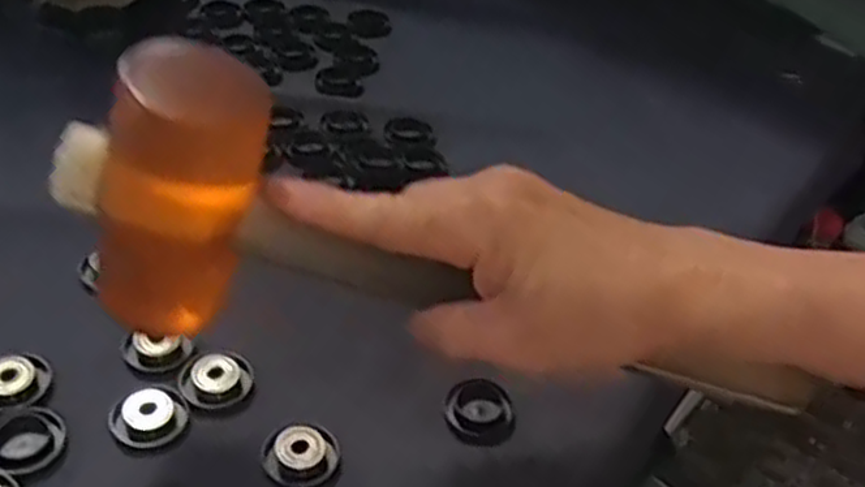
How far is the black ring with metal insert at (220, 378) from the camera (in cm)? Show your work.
Opposite edges: (177, 382), (253, 382)
True span ≈ 3.6 cm
Span in the image = 253 - 177 = 76 px
Focal length ≈ 880 px
Depth = focal length * true span / span in the image = 880 * 3.6 / 76 = 41.7 cm
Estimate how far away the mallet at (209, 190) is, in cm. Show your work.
Opposite edges: (135, 44), (801, 413)
True span ≈ 29.8 cm
Span in the image = sqrt((801 - 135)^2 + (413 - 44)^2) = 761 px
Depth = focal length * true span / span in the image = 880 * 29.8 / 761 = 34.5 cm
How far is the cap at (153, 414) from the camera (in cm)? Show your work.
Opposite edges: (107, 419), (189, 419)
True span ≈ 3.7 cm
Span in the image = 189 - 107 = 82 px
Depth = focal length * true span / span in the image = 880 * 3.7 / 82 = 39.7 cm
